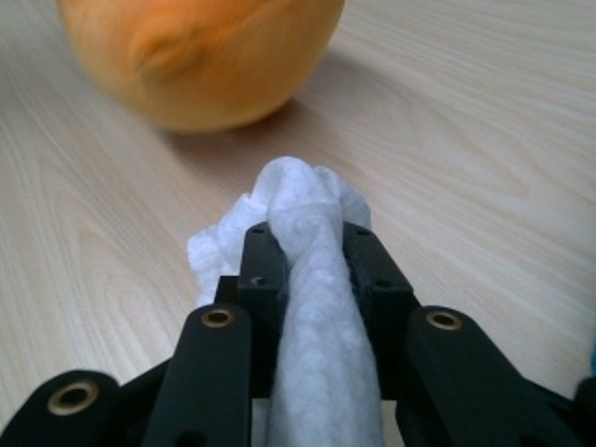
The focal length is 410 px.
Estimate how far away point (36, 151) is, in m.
0.278
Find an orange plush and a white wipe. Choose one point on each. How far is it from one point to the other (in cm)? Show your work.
Orange plush: at (203, 62), depth ≈ 16.5 cm
White wipe: at (325, 406), depth ≈ 5.9 cm
Gap across the image ≈ 9.8 cm
Depth gap = 16.5 - 5.9 = 10.6 cm
Distance = √(gap across the image² + depth gap²) = √(9.8² + 10.6²) = 14.4 cm
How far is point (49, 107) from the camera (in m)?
0.310
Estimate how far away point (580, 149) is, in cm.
18.6
